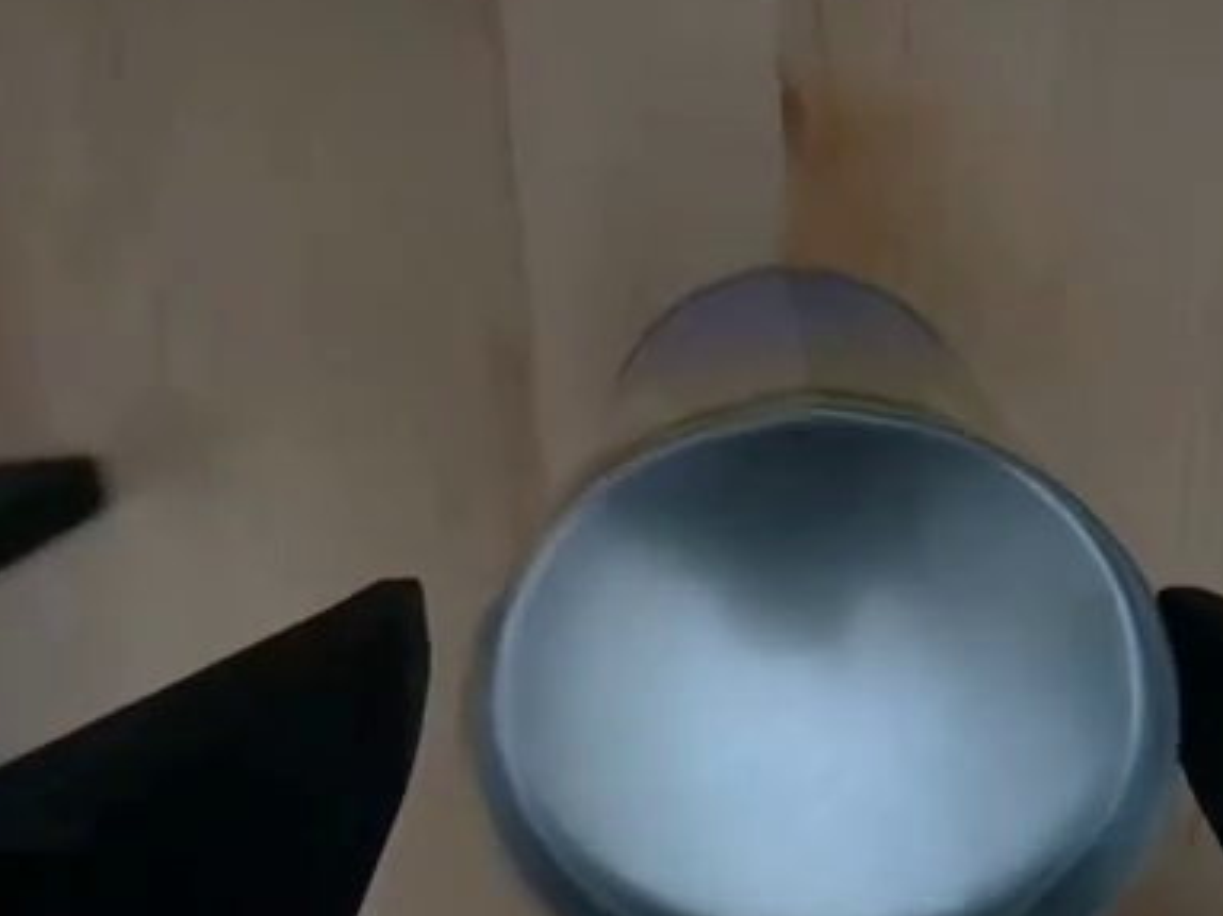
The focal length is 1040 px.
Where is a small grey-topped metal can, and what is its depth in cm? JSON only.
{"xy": [825, 687], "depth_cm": 9.4}
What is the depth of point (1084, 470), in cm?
18.7
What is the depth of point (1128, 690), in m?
0.094
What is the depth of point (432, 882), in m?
0.220
